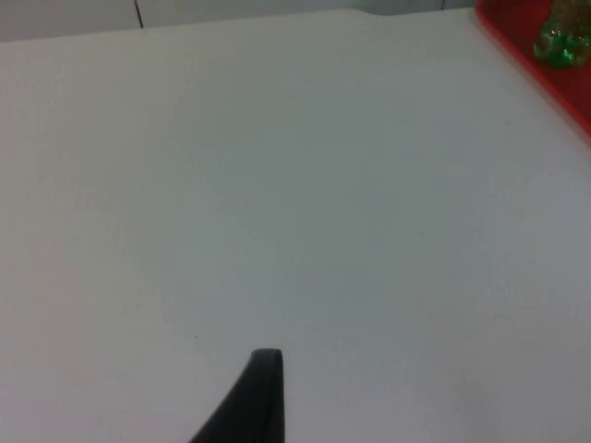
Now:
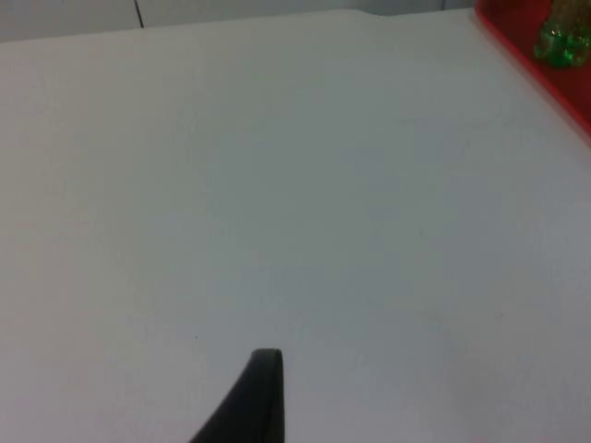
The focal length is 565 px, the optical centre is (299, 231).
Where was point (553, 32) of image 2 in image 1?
[553, 32]
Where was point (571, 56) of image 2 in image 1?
[570, 56]
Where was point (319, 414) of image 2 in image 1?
[319, 415]
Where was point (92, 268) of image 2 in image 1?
[91, 268]
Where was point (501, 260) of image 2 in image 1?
[501, 261]
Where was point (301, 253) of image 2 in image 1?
[301, 253]
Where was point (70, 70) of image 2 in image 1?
[69, 70]
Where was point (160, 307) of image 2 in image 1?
[159, 308]
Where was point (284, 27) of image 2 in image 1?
[284, 27]
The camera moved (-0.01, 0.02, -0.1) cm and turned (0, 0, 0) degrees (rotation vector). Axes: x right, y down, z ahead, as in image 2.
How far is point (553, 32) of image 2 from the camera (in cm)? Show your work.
Same point in image 1: (553, 32)
Lens distortion: small
With the camera's turn undone = (553, 32) rotated by (0, 0, 0) degrees = (553, 32)
Disparity in x = 553 − 553 = 0 px, too small to triangulate
Depth by eye ≈ 63.9 cm
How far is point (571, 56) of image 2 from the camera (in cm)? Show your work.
Same point in image 1: (570, 56)
Lens distortion: small
With the camera's turn undone = (570, 56) rotated by (0, 0, 0) degrees = (570, 56)
Disparity in x = 570 − 571 = -1 px, too small to triangulate
Depth by eye ≈ 64.7 cm
